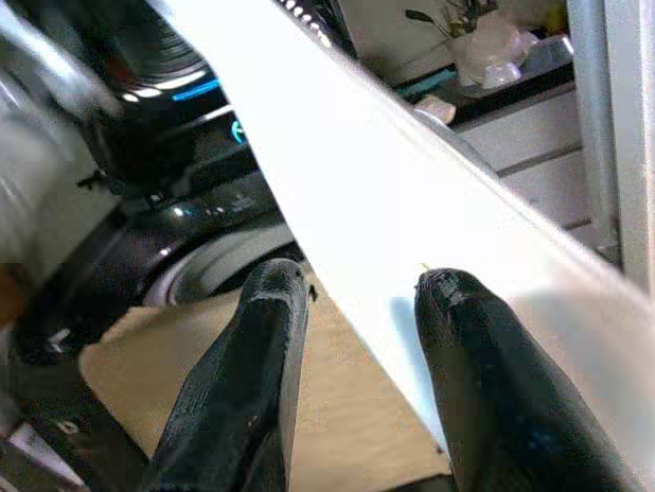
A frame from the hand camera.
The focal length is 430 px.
> What's the range from the camera to the surface at (x=118, y=200), in centimetres?
82.9 cm
> If you stretched a string from the surface at (x=506, y=95) straight to the surface at (x=248, y=330), how long would it be, in centimetres?
104.6 cm
> Please determine how far apart the surface at (x=347, y=455) and the surface at (x=118, y=200) are. I need it in centimetres.
64.1 cm
> Estimate the camera's range to the surface at (x=553, y=58). I need it in centimetres.
97.3 cm
> What's the depth to the surface at (x=600, y=214), in centimetres?
37.0 cm
> Tell me the distance from the viewpoint to the surface at (x=248, y=330). I need it in centimetres.
6.9 cm
> Give the depth of the surface at (x=506, y=95) relative to the camera. I need it in centimetres.
96.0 cm
> Taking depth into account, what's the distance between the surface at (x=553, y=58) and the surface at (x=600, y=214), in centimetres?
77.9 cm
